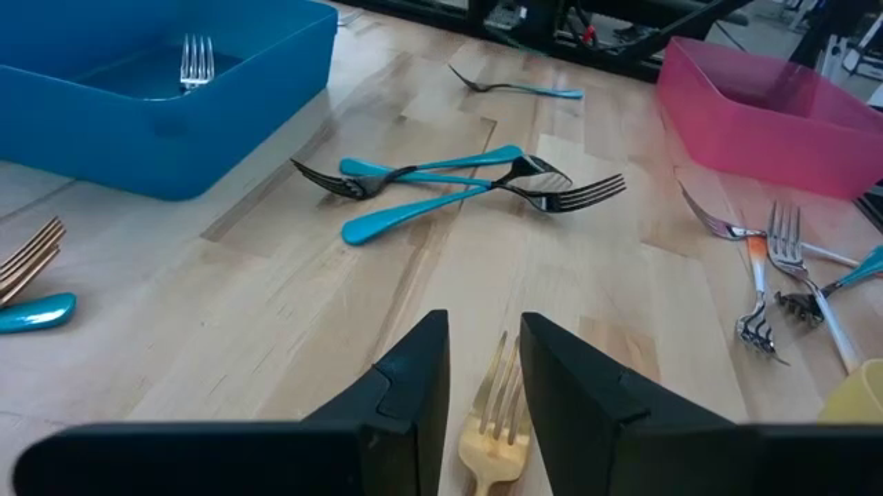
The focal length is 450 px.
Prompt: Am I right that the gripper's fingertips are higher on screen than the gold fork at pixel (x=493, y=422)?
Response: yes

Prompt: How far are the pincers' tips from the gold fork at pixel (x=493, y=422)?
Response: 10.3 centimetres

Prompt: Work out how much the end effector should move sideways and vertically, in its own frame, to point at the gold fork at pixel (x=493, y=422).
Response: 1.1 centimetres right, 8.2 centimetres down

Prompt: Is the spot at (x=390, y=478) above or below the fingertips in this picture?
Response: below

